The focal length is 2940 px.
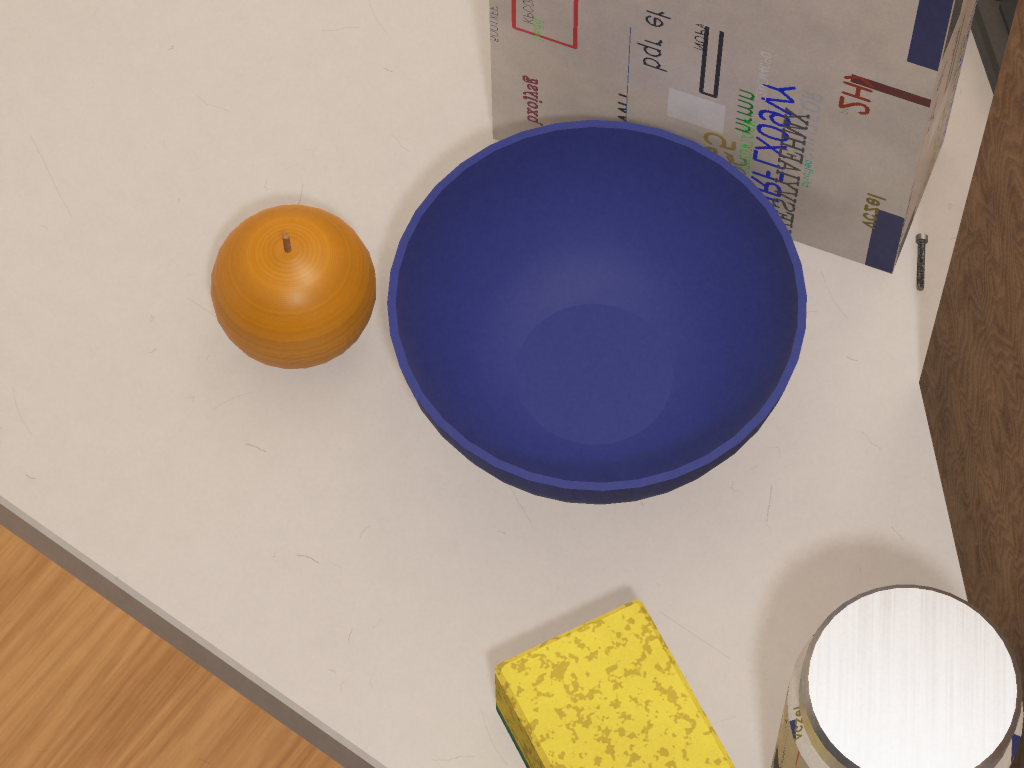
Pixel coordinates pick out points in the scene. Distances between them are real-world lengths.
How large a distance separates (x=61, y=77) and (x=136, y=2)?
0.144 ft

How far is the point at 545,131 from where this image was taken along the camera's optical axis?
1.053m

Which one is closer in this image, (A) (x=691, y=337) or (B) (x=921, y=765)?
(B) (x=921, y=765)

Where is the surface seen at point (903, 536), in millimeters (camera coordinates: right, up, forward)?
(140, -54, 1049)

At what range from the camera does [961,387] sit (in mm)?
1001

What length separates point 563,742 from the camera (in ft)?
3.195

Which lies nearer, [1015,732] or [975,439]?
[1015,732]

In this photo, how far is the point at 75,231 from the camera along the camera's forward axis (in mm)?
1107

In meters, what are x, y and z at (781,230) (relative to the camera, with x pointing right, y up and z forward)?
(0.095, 0.054, 1.034)

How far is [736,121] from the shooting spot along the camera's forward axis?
104.4 cm

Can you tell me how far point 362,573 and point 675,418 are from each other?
0.126 m

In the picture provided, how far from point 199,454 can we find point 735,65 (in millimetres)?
239

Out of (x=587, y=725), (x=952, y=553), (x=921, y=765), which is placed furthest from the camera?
(x=952, y=553)

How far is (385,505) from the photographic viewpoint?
1.056 metres

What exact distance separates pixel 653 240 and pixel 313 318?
133 mm

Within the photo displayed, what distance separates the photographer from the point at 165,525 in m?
1.053

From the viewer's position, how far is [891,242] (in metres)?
1.075
